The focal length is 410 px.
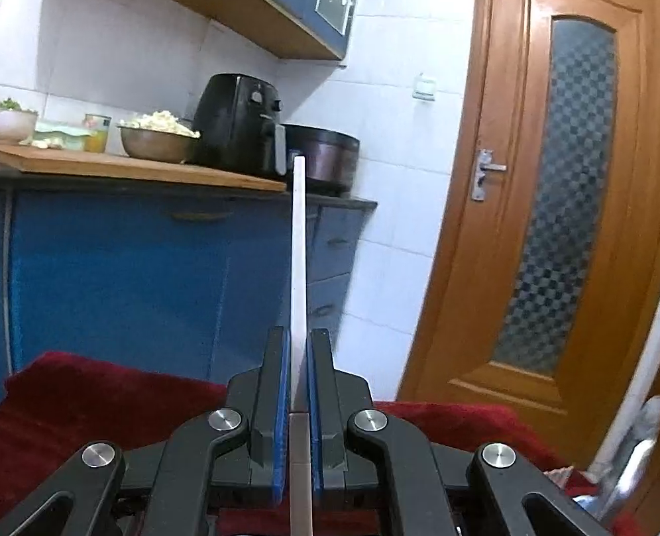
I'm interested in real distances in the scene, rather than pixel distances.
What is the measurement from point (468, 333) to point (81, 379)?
129.7 centimetres

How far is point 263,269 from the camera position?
38.22 inches

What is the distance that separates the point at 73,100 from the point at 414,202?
114.8 centimetres

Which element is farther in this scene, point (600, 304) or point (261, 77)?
point (261, 77)

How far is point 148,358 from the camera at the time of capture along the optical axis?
0.688 m

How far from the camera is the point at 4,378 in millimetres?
416

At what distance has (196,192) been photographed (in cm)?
67.8

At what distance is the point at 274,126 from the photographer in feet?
3.458

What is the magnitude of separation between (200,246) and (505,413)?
23.11 inches

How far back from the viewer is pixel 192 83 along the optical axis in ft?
3.930

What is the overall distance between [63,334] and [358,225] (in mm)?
1114

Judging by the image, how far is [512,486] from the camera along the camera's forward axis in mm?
60

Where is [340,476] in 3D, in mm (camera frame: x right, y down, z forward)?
(2, 39, 70)

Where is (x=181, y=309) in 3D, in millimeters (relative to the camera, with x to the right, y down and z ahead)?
(-279, 83, 741)

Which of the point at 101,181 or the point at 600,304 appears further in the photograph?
the point at 600,304

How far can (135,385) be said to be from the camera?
371mm

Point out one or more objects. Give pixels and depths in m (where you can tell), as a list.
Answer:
- wooden door [563, 203]: 1.226 m
- thin white utensil [298, 257]

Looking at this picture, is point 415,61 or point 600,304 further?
point 415,61
